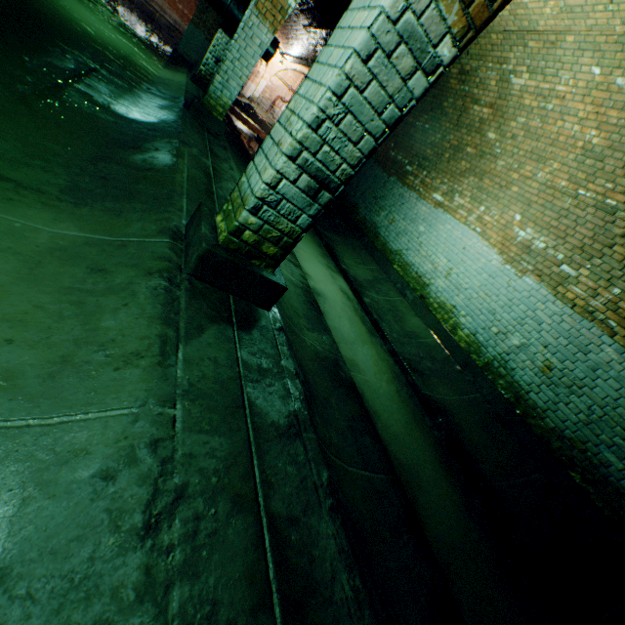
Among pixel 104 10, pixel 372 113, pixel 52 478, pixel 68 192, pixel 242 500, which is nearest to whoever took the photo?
pixel 52 478

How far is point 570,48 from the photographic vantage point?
4480 millimetres

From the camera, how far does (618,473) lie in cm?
377

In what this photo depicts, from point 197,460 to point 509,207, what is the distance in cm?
680

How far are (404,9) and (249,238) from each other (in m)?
1.33

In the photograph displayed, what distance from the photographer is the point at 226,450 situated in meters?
1.20

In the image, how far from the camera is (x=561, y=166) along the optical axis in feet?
16.9

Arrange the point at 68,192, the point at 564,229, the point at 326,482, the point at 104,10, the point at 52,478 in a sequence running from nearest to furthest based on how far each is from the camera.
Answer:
the point at 52,478 < the point at 326,482 < the point at 68,192 < the point at 564,229 < the point at 104,10

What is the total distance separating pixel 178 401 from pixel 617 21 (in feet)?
19.9

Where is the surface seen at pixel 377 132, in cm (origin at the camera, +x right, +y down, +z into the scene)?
(36, -100, 173)

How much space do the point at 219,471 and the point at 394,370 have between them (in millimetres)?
3791

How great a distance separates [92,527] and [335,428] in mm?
1638

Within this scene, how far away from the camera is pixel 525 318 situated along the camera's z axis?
5.09 meters

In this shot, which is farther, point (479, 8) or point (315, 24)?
point (315, 24)

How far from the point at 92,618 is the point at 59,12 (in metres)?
10.1

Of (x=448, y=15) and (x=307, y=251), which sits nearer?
(x=448, y=15)

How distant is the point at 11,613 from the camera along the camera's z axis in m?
0.70

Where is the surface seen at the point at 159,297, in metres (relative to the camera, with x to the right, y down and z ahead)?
(-0.78, -0.08, 1.59)

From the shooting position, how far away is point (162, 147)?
349cm

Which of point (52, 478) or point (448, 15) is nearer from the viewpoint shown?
point (52, 478)

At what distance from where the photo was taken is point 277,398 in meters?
1.62

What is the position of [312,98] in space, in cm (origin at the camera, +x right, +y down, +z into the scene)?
(0, -112, 163)

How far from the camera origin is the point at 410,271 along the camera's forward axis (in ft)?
23.6
